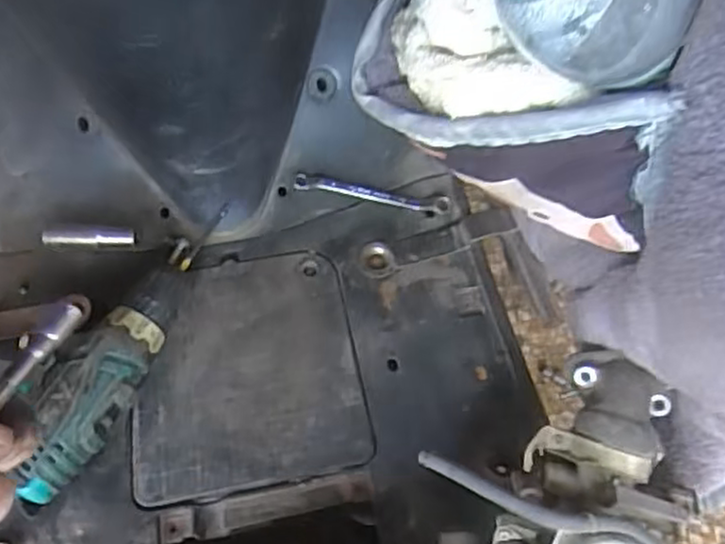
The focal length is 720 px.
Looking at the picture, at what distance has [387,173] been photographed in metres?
0.66

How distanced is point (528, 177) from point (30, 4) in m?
0.40

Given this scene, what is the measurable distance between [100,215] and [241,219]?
5.06 inches

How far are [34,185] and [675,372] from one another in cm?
52.7

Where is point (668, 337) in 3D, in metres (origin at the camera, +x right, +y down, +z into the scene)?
(0.147, 0.031, 0.343)

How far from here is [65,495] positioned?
0.49m

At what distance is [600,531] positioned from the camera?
0.37 metres

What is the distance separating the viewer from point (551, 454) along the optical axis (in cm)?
42.2

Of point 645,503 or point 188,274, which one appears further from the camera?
point 188,274

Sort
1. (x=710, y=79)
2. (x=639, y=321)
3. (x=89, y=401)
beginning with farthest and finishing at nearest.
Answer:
(x=89, y=401) → (x=639, y=321) → (x=710, y=79)

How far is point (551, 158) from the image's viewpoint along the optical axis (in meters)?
0.31

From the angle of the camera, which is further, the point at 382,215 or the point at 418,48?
the point at 382,215

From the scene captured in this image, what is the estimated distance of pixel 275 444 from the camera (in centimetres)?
51.9

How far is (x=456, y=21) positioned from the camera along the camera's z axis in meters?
0.29

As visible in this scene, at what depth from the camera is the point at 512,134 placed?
29.1 cm

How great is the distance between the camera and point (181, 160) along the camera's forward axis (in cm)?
56.1

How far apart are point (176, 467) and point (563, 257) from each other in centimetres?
30.8

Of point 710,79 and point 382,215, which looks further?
point 382,215

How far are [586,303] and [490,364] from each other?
0.13m

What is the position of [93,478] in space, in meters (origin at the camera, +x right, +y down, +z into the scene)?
(-0.191, 0.146, 0.508)

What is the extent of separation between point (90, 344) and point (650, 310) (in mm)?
372

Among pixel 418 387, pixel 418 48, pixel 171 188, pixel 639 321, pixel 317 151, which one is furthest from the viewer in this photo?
pixel 317 151

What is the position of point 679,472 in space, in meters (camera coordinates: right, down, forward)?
(0.188, 0.119, 0.427)
